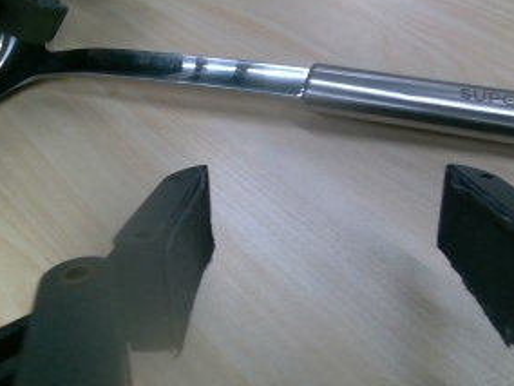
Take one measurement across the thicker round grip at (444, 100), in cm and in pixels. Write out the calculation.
Real size ≈ 1.9 cm
Opposite edges: (440, 130), (447, 82)
Size in pixels = √((447 - 440)² + (130 - 82)²) = 49 px
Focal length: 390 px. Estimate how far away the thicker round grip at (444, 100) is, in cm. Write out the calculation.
Distance = focal length · real size / size in pixels = 390 · 1.9 / 49 = 15.1 cm
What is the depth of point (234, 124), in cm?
17.0
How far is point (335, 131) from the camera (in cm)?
16.1
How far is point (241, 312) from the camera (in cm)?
13.0
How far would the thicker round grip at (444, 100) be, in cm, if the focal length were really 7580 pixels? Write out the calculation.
Distance = focal length · real size / size in pixels = 7580 · 1.9 / 49 = 293.9 cm
